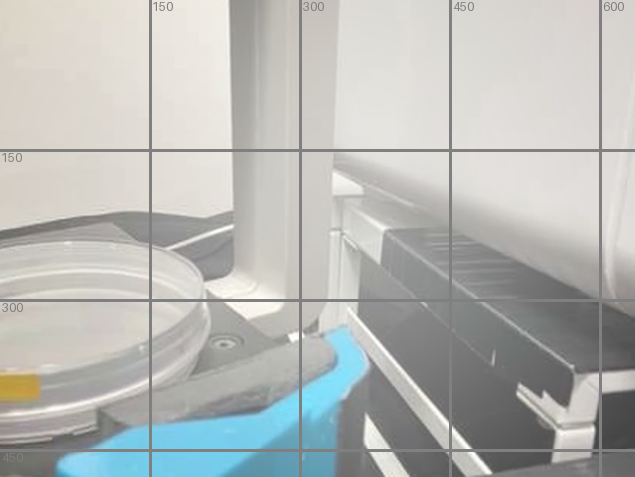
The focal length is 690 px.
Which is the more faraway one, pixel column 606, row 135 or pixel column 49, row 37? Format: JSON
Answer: {"estimate": "pixel column 49, row 37"}
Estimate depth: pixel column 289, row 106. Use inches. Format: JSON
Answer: {"estimate_in": 8.6}
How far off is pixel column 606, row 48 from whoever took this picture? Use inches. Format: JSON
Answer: {"estimate_in": 8.6}
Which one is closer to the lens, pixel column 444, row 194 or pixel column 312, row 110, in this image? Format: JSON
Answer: {"estimate": "pixel column 312, row 110"}
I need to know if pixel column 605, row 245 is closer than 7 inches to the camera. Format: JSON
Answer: {"estimate": false}
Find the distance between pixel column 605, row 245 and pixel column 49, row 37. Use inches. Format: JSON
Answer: {"estimate_in": 21.9}
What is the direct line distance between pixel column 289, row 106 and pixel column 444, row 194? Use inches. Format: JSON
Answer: {"estimate_in": 4.3}
